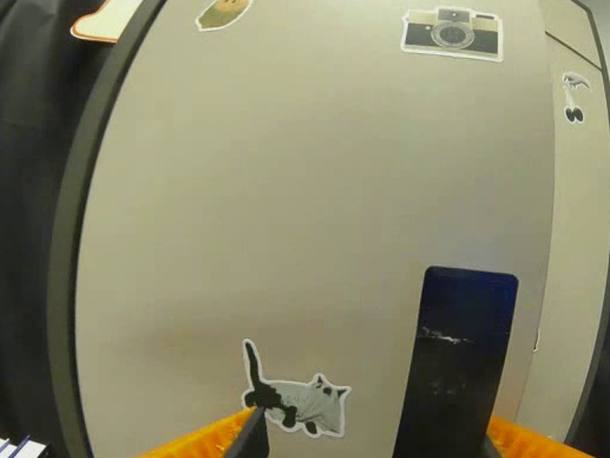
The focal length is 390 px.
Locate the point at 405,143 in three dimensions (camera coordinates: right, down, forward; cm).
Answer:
(4.0, -4.0, 14.6)

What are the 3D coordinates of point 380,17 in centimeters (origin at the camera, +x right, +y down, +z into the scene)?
(3.4, -12.3, 16.1)

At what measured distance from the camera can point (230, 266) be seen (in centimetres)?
16.0

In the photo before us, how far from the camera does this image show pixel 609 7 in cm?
127.3

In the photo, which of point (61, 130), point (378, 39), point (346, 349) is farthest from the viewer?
point (61, 130)

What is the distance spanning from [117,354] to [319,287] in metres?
0.119

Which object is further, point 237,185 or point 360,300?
point 237,185

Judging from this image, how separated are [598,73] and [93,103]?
0.526m

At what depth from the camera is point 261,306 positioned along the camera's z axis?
0.153 meters

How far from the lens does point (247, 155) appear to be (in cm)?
16.7

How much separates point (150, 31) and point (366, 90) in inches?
6.45

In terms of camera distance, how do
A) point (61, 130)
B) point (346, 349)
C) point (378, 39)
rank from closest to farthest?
1. point (346, 349)
2. point (378, 39)
3. point (61, 130)

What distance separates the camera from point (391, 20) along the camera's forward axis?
0.523 feet

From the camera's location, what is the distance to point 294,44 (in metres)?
0.172

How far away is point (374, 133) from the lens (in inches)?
5.94

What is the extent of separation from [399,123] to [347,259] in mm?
68

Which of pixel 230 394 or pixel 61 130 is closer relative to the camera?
pixel 230 394

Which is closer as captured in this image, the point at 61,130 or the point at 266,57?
the point at 266,57

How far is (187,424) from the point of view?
157mm

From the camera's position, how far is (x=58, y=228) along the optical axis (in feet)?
0.618

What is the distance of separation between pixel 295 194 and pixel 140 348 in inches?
4.54

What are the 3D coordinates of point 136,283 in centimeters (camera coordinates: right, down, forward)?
(-8.5, 2.9, 17.4)

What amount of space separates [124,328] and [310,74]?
16.8 centimetres
